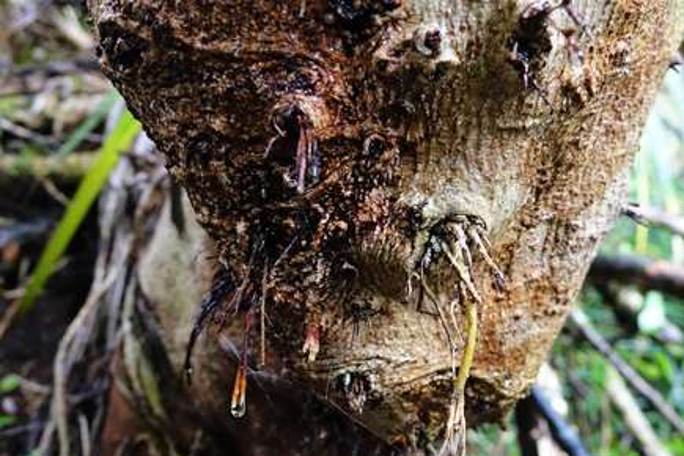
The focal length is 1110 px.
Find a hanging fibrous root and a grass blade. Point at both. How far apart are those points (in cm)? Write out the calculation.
Hanging fibrous root: at (470, 297), depth ~ 34.2 cm
Grass blade: at (80, 205), depth ~ 54.2 cm
Difference across the image ~ 17.9 cm
Depth difference = 54.2 - 34.2 = 20.0 cm
Straight-line distance = sqrt(difference across the image**2 + depth difference**2) = sqrt(17.9**2 + 20.0**2) = 26.8 cm
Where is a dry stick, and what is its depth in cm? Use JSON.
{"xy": [658, 453], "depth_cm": 69.0}
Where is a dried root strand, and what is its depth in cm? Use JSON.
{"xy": [456, 411], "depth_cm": 34.0}
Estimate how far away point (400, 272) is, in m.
0.340
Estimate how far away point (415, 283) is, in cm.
34.6
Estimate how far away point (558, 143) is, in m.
0.344
